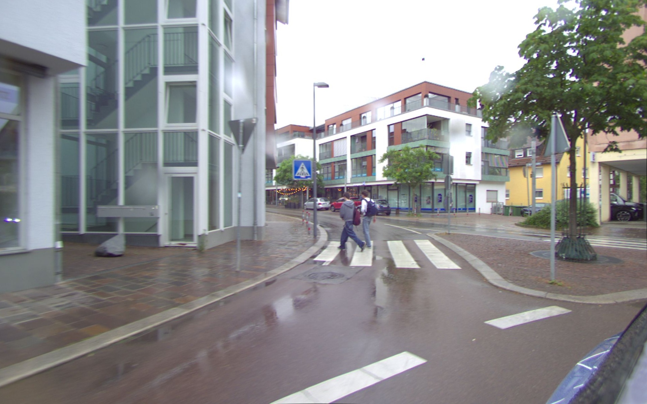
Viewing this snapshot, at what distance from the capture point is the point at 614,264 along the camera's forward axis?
24.0ft

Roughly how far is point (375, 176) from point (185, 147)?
27752mm

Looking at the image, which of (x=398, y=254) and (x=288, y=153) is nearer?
(x=398, y=254)

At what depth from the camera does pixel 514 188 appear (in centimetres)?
4682

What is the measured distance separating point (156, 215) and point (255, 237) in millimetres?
3547

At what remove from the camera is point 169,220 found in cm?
1104

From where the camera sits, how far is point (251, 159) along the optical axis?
1225cm

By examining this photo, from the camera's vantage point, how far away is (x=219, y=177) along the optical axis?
36.0 feet

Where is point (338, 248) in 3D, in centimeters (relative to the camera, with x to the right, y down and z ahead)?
(61, 152, 1040)

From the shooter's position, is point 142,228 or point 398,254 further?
point 142,228

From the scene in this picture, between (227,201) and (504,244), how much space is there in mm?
9386

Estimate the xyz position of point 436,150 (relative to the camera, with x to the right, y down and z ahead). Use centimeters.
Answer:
(1130, -443, 3227)

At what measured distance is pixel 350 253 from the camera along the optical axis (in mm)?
9633

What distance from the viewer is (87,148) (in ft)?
40.7

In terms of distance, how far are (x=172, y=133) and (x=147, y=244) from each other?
3640mm

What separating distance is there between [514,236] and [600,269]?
540 cm

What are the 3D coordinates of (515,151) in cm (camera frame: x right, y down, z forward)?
(2768, -634, 4730)

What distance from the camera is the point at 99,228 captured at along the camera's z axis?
12.3 metres

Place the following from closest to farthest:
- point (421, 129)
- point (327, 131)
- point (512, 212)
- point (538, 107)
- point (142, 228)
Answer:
point (538, 107)
point (142, 228)
point (421, 129)
point (512, 212)
point (327, 131)

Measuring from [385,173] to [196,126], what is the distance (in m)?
22.1

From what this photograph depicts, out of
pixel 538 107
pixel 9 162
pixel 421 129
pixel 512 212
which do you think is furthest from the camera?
pixel 512 212

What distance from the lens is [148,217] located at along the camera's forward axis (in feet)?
36.6
